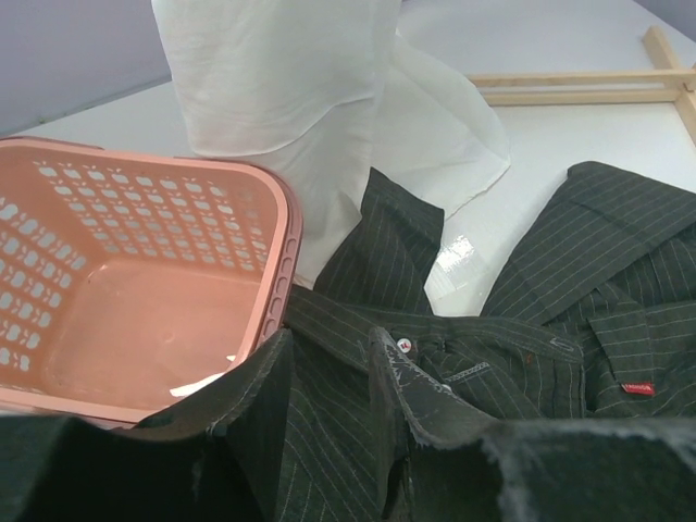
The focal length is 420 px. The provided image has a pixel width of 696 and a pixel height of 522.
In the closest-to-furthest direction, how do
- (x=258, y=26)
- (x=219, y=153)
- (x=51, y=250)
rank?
(x=258, y=26) < (x=219, y=153) < (x=51, y=250)

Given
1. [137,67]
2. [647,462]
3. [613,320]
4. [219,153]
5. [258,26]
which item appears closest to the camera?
[647,462]

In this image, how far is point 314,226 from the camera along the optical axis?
16.86 inches

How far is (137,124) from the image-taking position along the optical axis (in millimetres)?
594

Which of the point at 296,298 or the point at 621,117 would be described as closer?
the point at 296,298

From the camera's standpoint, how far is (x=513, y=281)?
42.4 centimetres

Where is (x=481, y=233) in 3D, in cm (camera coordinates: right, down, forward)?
(14.9, -3.7, 49.4)

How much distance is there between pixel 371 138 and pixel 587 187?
0.881 ft

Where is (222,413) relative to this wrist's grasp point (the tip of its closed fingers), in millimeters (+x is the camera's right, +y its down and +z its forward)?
(-15, 2, -73)

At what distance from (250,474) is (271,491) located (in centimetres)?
2.2

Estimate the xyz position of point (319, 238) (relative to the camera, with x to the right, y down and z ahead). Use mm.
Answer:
(-36, -28, 449)

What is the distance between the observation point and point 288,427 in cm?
26.3

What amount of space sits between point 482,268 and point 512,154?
17.8cm

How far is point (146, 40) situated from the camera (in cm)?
61.0

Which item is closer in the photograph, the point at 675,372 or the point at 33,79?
the point at 675,372

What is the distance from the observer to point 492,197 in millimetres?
518

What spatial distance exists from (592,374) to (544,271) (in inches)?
4.67

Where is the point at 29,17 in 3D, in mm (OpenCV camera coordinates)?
(-407, -310, 527)

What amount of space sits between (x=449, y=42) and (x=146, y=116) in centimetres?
47.4

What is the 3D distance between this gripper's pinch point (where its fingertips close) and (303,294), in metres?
0.225

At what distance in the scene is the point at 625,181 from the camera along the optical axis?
19.28 inches

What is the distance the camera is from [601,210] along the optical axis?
0.459m

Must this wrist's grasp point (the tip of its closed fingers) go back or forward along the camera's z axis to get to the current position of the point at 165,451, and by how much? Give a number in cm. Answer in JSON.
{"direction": "back", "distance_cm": 10.6}

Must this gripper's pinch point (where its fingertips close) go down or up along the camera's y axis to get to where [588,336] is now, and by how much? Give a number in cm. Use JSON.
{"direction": "down", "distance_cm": 3.6}

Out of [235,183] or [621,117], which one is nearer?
[235,183]

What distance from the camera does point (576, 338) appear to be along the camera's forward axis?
0.356 metres

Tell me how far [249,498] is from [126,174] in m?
0.344
